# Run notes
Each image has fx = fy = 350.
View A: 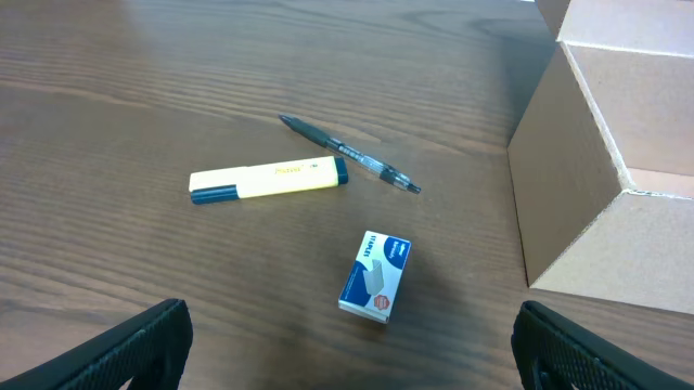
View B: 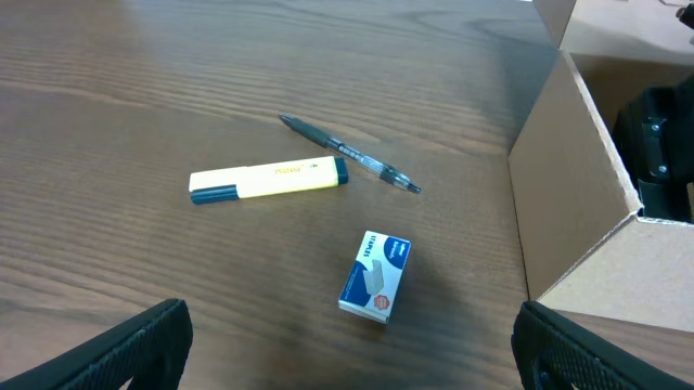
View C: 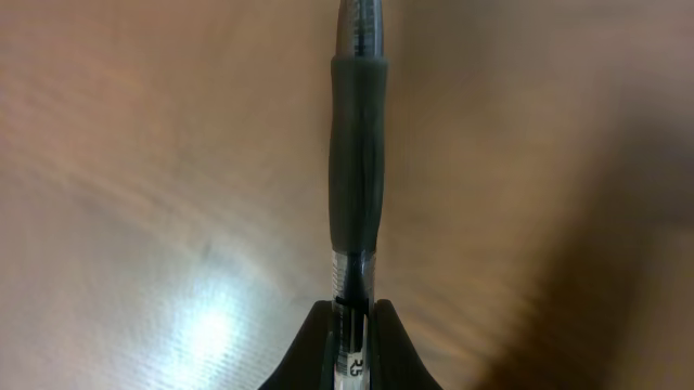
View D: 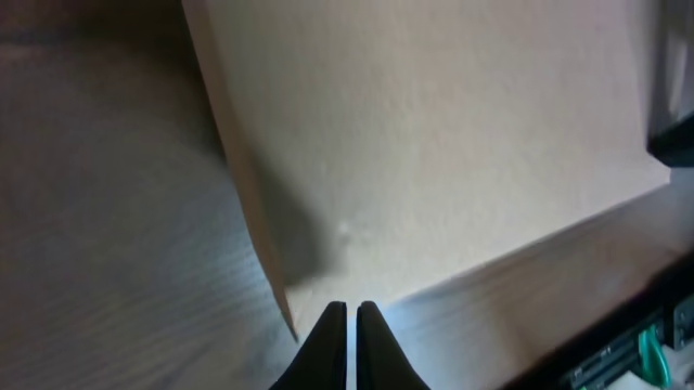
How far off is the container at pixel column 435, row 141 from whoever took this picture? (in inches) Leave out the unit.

4.7

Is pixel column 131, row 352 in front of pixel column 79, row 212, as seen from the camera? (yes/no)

No.

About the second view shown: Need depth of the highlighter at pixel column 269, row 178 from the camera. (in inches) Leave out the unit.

10.3

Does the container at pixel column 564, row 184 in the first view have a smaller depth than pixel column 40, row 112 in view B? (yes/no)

Yes.

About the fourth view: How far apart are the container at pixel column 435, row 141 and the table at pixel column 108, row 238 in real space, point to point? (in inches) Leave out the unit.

7.0

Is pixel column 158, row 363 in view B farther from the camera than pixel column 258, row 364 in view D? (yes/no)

No.

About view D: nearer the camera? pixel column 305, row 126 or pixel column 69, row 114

pixel column 305, row 126

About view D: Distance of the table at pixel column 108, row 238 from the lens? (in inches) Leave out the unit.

7.4

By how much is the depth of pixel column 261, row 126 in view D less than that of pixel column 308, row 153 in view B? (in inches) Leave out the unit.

7.8

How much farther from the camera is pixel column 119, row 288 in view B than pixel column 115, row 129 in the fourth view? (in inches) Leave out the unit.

1.7

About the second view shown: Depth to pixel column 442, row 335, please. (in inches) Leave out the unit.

8.2

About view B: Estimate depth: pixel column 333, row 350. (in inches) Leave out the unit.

7.9

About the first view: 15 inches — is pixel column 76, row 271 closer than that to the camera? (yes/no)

Yes.

